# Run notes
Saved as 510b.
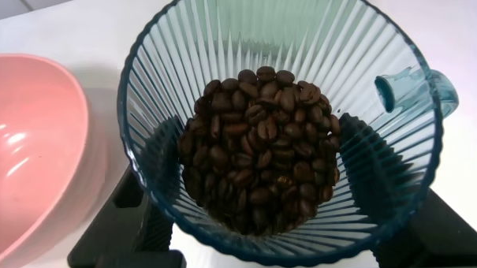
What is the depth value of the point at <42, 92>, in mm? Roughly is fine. 192
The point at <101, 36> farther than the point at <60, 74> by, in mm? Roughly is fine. 112
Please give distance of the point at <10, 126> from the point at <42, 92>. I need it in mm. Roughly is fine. 45
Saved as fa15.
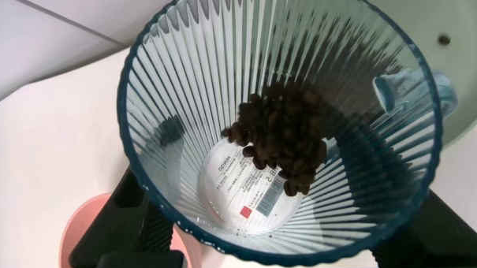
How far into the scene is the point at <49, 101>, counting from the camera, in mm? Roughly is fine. 355
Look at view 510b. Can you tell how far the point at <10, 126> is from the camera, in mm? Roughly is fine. 204
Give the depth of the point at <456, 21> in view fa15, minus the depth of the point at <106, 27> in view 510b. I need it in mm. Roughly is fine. -73
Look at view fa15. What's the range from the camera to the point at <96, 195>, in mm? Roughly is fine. 335
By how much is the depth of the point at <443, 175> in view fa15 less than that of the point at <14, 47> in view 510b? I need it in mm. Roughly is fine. 52
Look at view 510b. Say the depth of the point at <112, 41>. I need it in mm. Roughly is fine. 281
